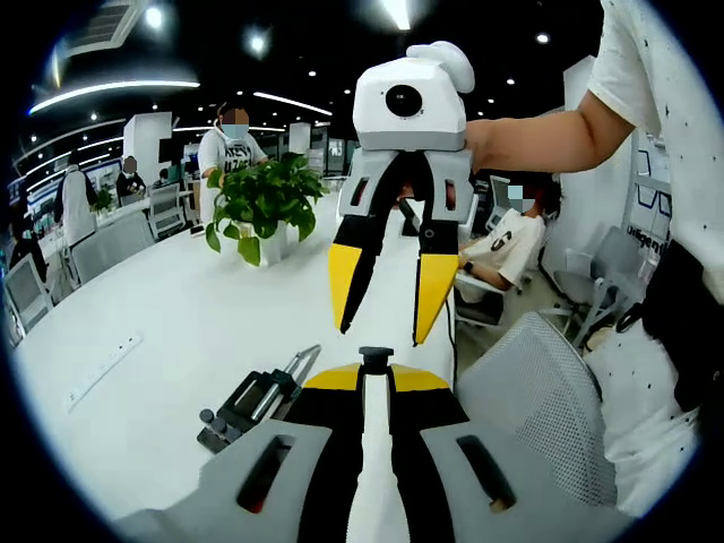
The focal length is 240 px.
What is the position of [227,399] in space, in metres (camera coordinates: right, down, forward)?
(-0.200, 0.190, 0.255)

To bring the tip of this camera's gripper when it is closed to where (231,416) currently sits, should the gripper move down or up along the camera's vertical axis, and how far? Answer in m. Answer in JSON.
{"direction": "down", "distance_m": 0.116}

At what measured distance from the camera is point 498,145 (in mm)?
202

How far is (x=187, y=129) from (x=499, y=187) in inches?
253.62

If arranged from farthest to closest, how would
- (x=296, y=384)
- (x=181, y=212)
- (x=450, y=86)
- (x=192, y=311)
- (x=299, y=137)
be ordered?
1. (x=299, y=137)
2. (x=181, y=212)
3. (x=192, y=311)
4. (x=296, y=384)
5. (x=450, y=86)

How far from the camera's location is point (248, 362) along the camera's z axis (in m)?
0.331

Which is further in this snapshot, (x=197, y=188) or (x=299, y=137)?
(x=299, y=137)

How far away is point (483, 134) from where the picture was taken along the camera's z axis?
0.189m

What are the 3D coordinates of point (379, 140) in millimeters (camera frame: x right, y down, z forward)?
(6, -88, 155)

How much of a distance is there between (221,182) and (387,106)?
0.600m

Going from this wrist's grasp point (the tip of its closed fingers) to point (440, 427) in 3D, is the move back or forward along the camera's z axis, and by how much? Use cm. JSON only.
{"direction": "back", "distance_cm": 5.6}

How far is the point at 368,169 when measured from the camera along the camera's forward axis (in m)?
0.161

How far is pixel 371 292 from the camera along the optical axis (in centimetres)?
55.1

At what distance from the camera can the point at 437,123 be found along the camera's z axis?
0.130 meters

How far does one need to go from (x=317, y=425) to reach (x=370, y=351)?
63 millimetres

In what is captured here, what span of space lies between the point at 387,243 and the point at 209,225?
1.882 ft

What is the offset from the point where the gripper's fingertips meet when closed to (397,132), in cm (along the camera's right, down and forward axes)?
(1.5, -14.7, 2.9)

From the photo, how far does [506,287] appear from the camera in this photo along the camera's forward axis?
2.930ft

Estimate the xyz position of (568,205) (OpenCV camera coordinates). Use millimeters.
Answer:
(2279, -687, 2010)

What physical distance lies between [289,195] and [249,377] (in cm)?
43.6

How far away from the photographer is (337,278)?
5.42 inches

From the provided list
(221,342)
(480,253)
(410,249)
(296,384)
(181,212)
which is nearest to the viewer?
(296,384)

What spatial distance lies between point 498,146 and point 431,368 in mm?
325

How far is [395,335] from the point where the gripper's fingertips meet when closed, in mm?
316

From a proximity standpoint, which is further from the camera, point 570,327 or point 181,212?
point 181,212

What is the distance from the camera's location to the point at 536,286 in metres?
2.231

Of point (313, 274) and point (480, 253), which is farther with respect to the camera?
point (480, 253)
